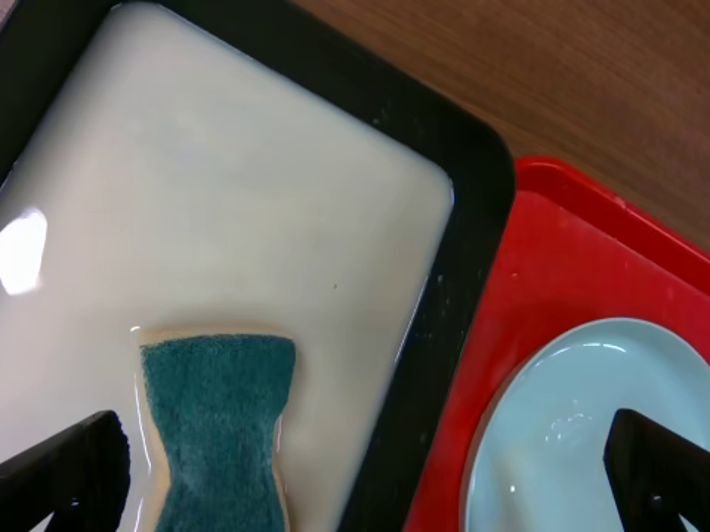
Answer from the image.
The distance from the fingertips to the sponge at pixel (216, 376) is 88 millimetres.
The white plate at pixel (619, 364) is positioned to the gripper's right.
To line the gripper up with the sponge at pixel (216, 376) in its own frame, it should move 52 millimetres to the left and 35 millimetres down.
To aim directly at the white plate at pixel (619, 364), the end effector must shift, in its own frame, down.
